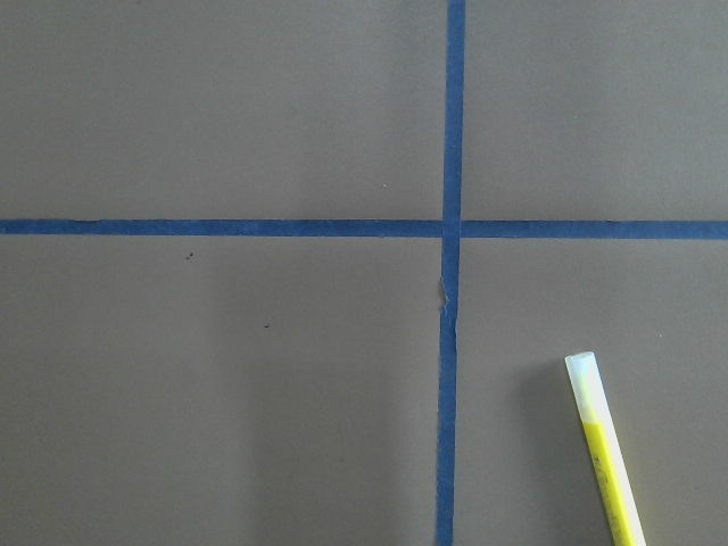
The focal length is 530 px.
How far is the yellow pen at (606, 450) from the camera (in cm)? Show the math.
True span ≈ 1.5 cm
Opposite edges: (591, 454), (618, 447)
Apparent span = √((618 - 591)² + (454 - 447)²) = 28 px
Depth = focal length × true span / apparent span = 530 × 1.5 / 28 = 28.4 cm
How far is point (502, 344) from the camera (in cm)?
30.3
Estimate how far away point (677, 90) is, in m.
0.288
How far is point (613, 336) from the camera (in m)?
0.295
